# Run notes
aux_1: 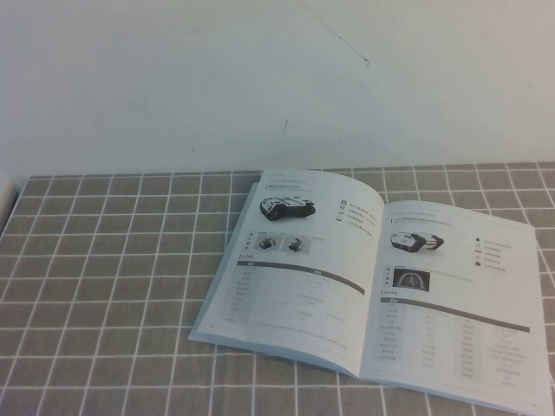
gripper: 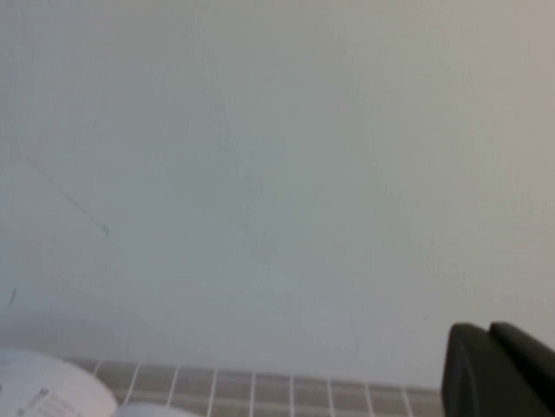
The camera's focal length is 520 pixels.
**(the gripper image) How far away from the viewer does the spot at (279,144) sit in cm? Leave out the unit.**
52.0

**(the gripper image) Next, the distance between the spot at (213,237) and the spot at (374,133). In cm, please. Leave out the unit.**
19.9

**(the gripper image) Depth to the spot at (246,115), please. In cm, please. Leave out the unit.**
50.8

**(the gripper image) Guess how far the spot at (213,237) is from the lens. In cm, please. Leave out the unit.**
56.3

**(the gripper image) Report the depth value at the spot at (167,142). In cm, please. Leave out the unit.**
52.0

